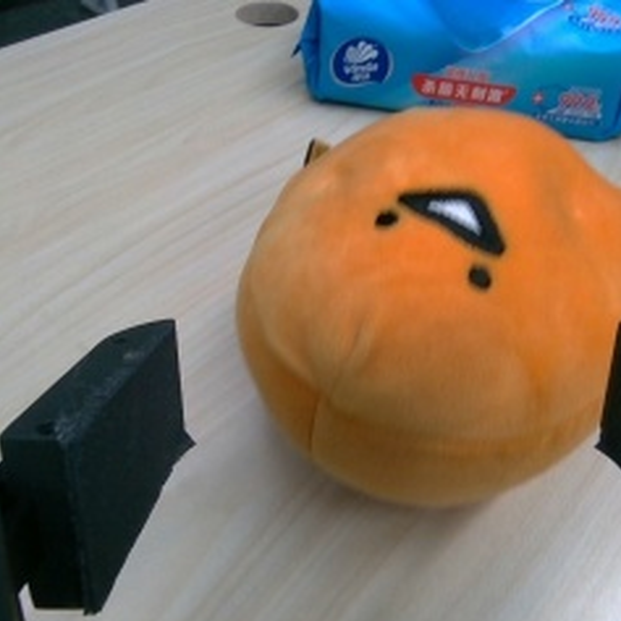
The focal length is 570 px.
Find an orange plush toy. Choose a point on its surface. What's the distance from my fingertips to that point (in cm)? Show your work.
Where the fingertips would meet: pixel (391, 352), depth ≈ 11.4 cm
Orange plush toy: pixel (449, 271), depth ≈ 14.3 cm
Forward = object depth − fingertip depth = 14.3 − 11.4 = 2.9 cm
Right of the fingertips ≈ 1.7 cm
Down from the fingertips ≈ -1.8 cm
Straight-line distance = √(forward² + right² + down²) = √(2.9² + 1.7² + (-1.8)²) = 3.8 cm
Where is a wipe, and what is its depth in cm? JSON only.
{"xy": [546, 58], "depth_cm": 31.5}
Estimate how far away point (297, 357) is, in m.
0.149
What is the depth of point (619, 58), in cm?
31.1
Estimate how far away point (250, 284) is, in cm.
16.2
